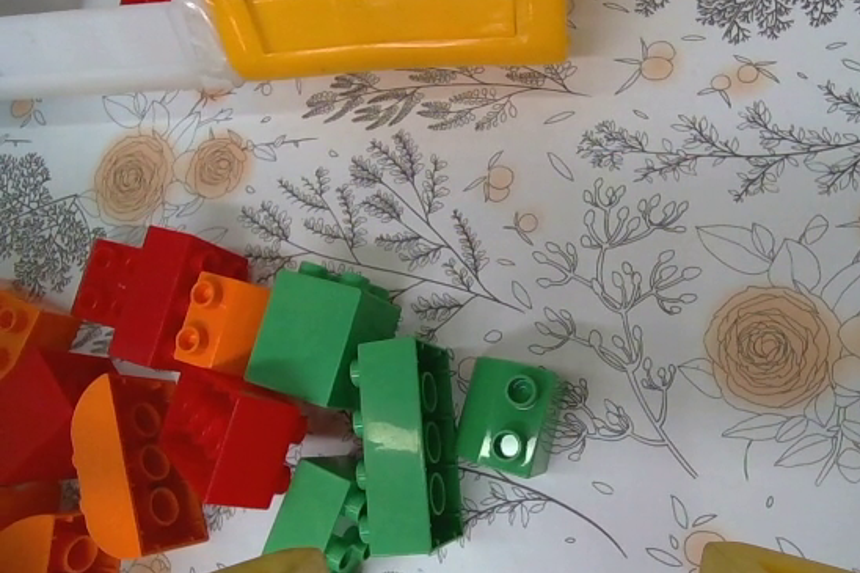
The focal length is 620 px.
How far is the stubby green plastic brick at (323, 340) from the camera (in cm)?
19.4
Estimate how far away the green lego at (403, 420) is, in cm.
17.9
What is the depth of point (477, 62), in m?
0.199
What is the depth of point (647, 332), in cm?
20.0
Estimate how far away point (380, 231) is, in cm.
22.8
